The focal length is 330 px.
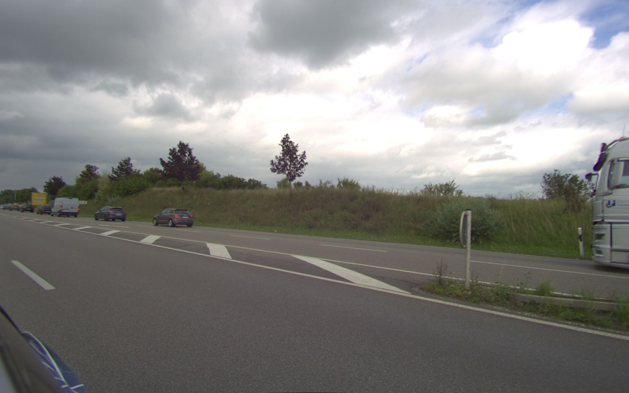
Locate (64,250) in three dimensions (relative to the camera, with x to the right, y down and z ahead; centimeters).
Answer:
(-778, 169, 1036)

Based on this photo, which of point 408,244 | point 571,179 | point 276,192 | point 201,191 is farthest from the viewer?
point 201,191

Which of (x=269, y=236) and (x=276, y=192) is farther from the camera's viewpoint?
(x=276, y=192)

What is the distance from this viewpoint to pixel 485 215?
53.9 ft

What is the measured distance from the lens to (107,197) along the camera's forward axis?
55258 mm

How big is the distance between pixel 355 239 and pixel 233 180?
29219 millimetres

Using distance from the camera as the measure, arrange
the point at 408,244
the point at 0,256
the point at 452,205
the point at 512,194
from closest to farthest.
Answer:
the point at 0,256
the point at 408,244
the point at 452,205
the point at 512,194

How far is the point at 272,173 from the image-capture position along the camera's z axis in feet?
97.4

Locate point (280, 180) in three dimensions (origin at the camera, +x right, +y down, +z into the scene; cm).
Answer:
(-343, -167, 3900)

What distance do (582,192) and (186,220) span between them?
2645 cm

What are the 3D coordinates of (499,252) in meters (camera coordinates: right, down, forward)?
(7.44, 2.17, 12.80)

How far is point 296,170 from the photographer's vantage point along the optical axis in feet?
98.1

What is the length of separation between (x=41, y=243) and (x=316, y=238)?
12.0 meters

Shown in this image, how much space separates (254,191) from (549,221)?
104 ft

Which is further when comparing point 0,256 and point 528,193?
point 528,193

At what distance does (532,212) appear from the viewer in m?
17.0

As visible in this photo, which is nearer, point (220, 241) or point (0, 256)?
point (0, 256)

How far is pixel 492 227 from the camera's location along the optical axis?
1595 centimetres

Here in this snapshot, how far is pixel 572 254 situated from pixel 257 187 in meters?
33.7

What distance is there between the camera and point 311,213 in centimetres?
2426

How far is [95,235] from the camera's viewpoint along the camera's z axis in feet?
51.3

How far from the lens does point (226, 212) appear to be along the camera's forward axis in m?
32.4

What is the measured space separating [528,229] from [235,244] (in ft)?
45.6
